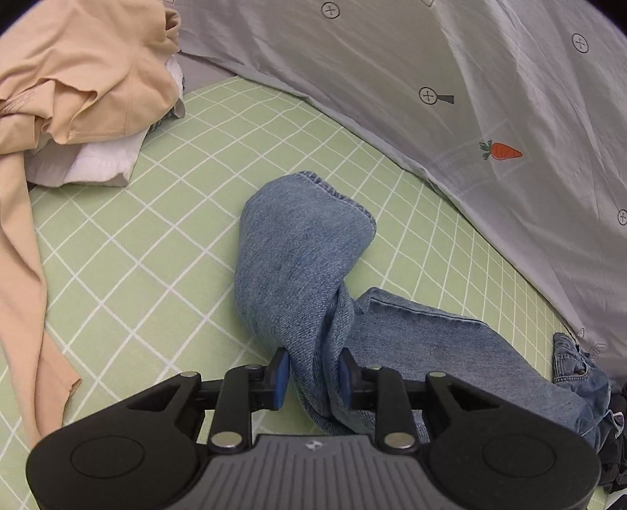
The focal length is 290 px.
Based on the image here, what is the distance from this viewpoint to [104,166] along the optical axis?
20.9 cm

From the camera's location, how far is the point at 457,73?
0.28 metres

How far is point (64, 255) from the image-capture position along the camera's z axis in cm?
18.3

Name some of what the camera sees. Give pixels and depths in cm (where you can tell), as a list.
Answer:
- grey-white cover [451, 79]: 28.8 cm
- pale green sheet [165, 251]: 22.2 cm
- beige garment [75, 75]

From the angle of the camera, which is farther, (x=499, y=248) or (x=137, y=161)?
(x=499, y=248)

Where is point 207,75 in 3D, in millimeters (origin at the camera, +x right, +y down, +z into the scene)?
(-172, -342, 364)

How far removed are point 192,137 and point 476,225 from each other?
0.43 m

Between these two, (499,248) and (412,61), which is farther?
(499,248)

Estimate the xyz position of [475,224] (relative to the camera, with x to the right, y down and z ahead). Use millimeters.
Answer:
(265, -99, 418)

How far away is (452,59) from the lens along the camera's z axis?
0.865ft

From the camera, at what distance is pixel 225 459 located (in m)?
0.05

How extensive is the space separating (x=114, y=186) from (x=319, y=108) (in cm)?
31.2

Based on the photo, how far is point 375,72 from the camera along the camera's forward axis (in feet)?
1.09

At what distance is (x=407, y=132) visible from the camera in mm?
389

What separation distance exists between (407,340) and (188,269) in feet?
0.67

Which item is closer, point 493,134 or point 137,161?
point 137,161

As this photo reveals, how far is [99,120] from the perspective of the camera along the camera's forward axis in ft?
0.61

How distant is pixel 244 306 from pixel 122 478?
0.14 m
